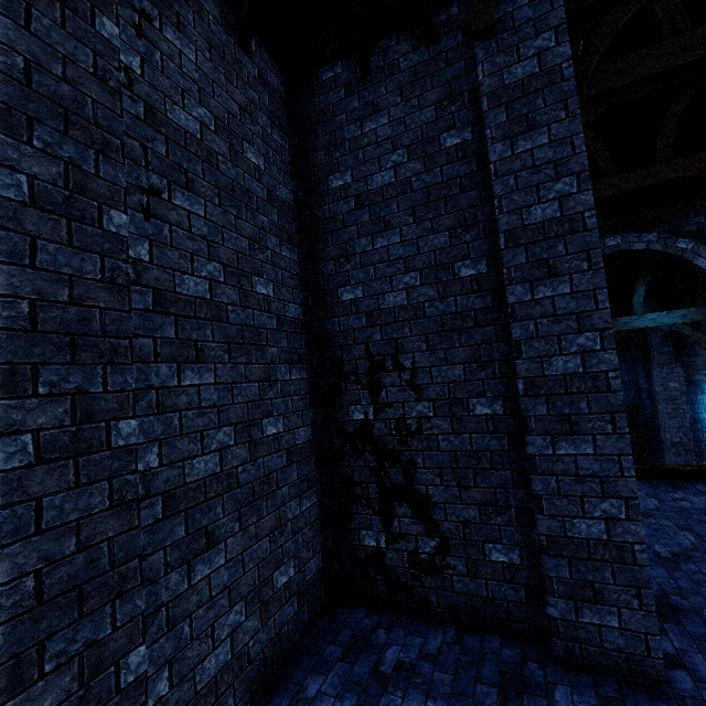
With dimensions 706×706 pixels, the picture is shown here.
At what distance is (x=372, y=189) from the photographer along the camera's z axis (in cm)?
452

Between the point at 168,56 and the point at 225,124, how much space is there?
0.69m

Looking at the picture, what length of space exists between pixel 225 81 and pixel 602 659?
671cm

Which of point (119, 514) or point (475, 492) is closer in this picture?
point (119, 514)

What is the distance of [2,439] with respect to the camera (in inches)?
73.0

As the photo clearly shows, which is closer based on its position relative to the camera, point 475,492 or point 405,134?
point 475,492

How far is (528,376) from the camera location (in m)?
3.43

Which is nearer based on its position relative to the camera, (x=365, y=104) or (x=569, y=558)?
(x=569, y=558)

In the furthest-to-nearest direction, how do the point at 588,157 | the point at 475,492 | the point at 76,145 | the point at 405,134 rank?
the point at 588,157 > the point at 405,134 > the point at 475,492 > the point at 76,145

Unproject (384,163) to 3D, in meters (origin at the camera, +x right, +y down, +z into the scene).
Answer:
(0.40, -2.39, 4.46)

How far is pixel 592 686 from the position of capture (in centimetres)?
301

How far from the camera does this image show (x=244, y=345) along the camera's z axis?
3.59 meters

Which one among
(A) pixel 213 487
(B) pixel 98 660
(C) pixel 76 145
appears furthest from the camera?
(A) pixel 213 487

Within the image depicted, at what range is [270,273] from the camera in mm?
4137

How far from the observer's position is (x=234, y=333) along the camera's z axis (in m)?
3.48

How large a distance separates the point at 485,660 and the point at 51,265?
4.83 m

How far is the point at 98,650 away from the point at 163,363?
1.82 metres

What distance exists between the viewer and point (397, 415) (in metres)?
4.28

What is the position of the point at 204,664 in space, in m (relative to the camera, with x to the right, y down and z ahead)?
(-1.16, 2.44, 2.76)

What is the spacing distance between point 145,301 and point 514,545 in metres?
4.18

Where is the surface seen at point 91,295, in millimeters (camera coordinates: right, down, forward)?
(-1729, -382, 2330)

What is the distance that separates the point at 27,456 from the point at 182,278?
164cm

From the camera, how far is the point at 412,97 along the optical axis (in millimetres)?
4336
